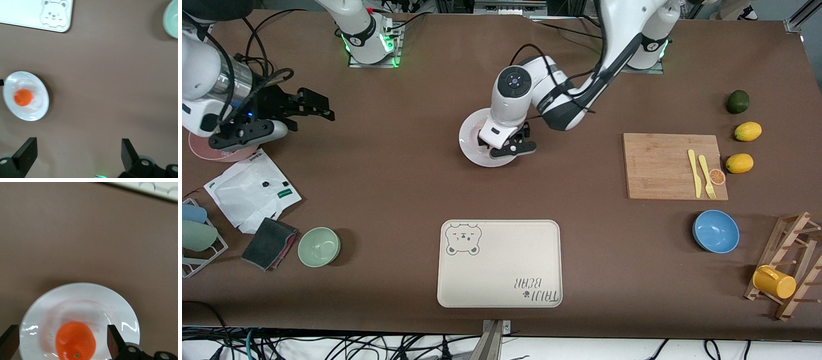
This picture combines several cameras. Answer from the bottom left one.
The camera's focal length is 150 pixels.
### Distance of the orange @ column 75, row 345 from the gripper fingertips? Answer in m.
approximately 0.10 m

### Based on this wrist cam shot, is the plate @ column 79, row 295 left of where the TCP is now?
nope

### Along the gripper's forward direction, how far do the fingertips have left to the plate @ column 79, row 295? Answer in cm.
approximately 11 cm

